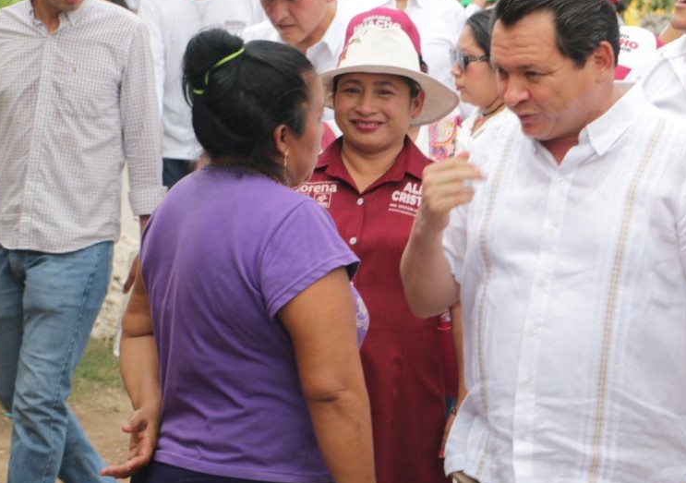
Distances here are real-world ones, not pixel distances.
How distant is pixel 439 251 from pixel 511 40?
0.53 metres

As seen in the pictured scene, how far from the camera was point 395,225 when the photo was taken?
4.29 meters

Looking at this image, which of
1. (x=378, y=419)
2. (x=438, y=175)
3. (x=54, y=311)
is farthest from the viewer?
(x=54, y=311)

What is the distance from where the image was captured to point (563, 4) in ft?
11.3

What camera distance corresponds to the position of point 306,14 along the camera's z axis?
6.08 meters

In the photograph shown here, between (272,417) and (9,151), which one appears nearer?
(272,417)

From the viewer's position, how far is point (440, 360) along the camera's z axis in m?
4.42

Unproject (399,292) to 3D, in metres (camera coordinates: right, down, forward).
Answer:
(0.16, 0.15, 4.29)

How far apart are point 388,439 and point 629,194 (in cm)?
121

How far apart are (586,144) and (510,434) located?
0.70 m

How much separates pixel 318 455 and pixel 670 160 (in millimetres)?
1074

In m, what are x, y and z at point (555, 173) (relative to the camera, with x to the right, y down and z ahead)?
(0.50, -0.16, 3.52)

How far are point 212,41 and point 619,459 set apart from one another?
4.51ft

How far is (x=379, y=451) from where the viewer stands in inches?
169

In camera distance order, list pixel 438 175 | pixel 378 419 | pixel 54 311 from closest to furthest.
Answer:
pixel 438 175, pixel 378 419, pixel 54 311

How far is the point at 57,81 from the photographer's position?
571cm

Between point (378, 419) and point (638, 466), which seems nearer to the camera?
point (638, 466)

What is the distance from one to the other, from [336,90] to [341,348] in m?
1.30

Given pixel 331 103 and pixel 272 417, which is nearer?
pixel 272 417

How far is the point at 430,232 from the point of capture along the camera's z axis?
3499 mm

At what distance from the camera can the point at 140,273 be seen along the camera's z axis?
12.3ft

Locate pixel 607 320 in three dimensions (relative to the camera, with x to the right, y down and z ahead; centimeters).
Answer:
(61, 18, 341)

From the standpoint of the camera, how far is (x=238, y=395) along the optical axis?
3440 millimetres
